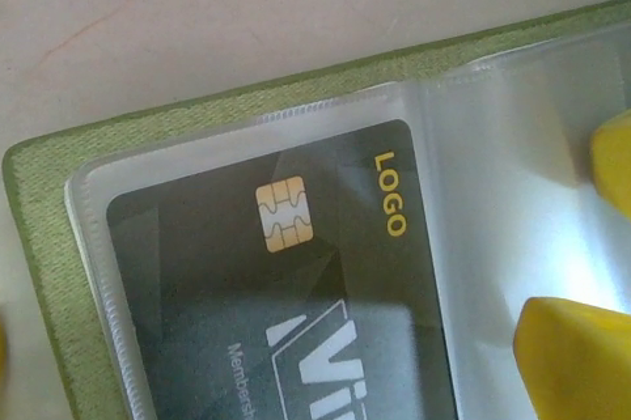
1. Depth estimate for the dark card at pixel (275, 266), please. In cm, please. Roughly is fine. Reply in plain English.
Depth: 8 cm.
